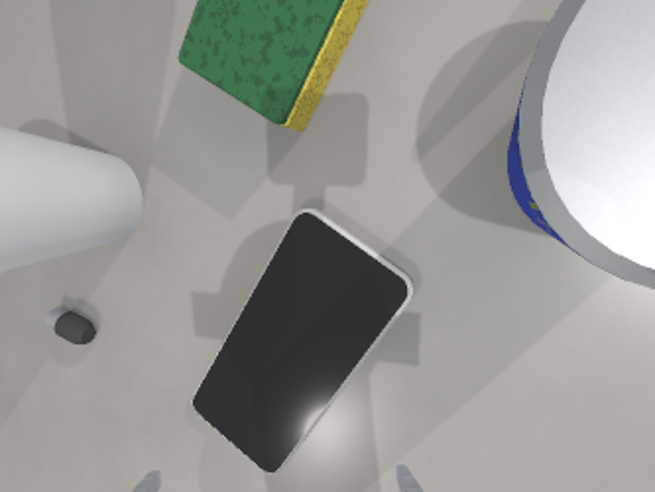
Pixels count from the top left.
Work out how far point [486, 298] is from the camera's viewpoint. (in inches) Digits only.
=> 8.1
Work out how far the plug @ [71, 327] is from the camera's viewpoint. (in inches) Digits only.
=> 11.0
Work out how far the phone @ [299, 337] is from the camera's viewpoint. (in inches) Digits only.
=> 9.1
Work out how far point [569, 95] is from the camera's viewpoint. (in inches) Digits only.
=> 3.7
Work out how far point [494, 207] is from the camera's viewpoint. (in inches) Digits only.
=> 8.0
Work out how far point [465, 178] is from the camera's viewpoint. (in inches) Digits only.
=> 8.1
